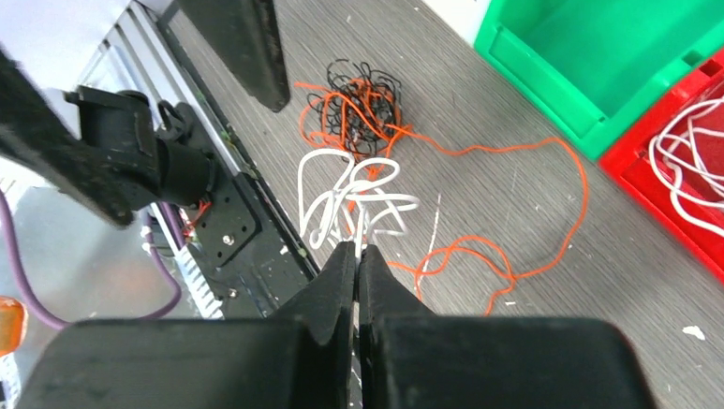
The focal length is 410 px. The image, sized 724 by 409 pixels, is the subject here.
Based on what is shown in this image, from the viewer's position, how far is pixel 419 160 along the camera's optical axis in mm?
339

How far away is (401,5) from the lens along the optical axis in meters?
0.37

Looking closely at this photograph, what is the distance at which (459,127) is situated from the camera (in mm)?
327

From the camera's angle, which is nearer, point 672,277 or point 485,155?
point 672,277

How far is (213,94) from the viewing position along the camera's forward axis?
465 millimetres

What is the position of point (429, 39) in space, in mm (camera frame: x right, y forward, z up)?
(58, 349, 143)

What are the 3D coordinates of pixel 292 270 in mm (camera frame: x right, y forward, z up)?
(-65, 381, -61)

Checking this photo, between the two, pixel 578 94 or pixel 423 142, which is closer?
pixel 578 94

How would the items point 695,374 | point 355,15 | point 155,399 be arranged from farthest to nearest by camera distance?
point 355,15, point 695,374, point 155,399

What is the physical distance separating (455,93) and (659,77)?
15.2cm

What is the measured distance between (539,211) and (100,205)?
0.889 ft

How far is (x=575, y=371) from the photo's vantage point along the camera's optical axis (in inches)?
1.25

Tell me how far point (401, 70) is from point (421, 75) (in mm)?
20

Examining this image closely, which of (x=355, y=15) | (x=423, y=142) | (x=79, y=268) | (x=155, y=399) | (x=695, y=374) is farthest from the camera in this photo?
(x=79, y=268)

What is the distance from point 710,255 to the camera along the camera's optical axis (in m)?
0.22

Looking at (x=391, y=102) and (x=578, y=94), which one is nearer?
(x=578, y=94)

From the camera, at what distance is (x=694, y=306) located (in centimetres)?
24.4

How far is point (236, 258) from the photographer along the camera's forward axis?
413 millimetres

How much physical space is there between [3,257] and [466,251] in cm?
72.1

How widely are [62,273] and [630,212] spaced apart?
2.178 ft

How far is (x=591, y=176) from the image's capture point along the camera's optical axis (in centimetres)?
27.9

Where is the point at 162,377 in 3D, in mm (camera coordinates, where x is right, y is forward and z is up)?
(-16, 32, -14)

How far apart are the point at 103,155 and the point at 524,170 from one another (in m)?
0.32
